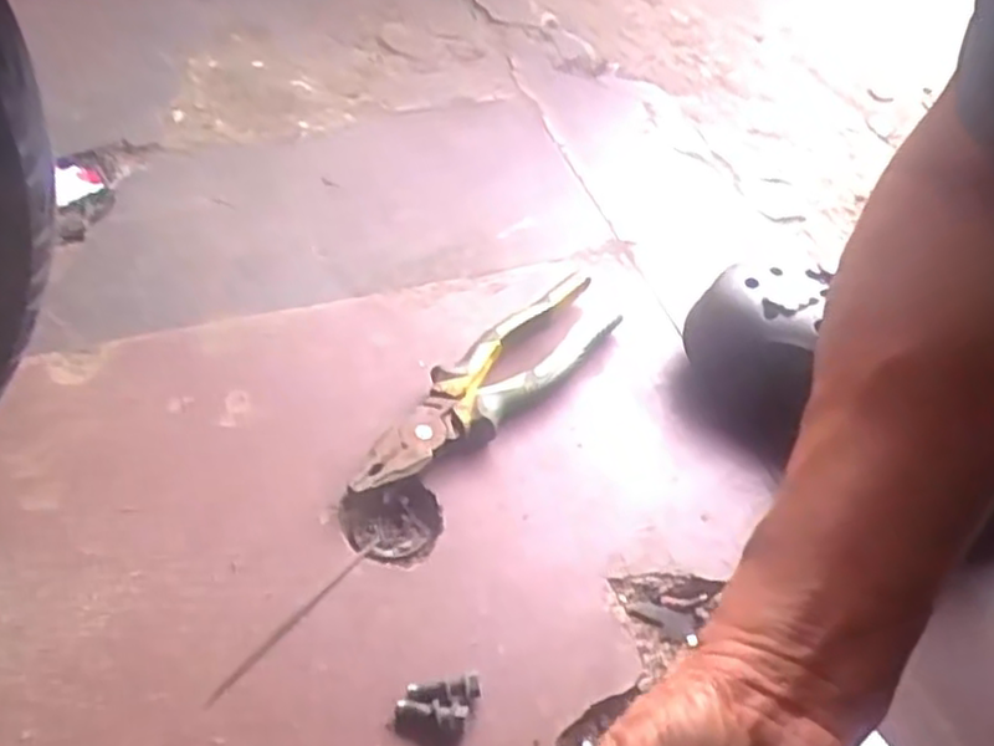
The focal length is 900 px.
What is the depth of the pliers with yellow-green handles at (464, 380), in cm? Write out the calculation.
Opposite edges: (347, 492), (610, 308)
Actual size ≈ 18.0 cm
Size in pixels = √((610 − 347)² + (492 − 308)²) = 321 px
Distance from the camera = focal length × actual size ÷ size in pixels = 900 × 18.0 ÷ 321 = 50.5 cm
